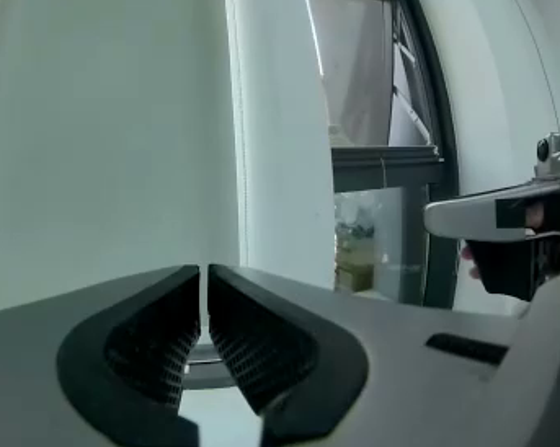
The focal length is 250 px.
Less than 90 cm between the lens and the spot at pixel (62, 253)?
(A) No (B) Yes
B
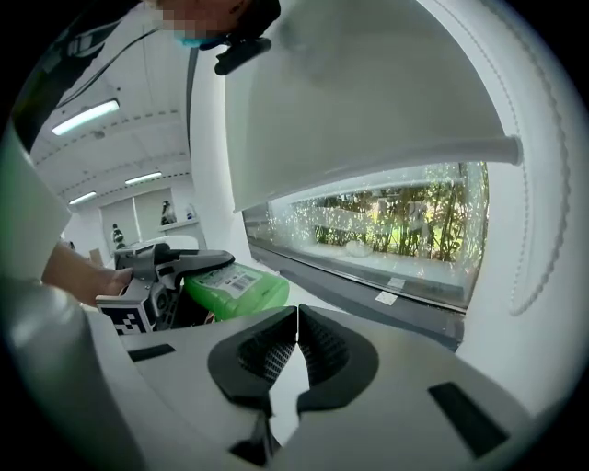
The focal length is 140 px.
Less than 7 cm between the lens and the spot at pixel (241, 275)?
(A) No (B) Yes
A
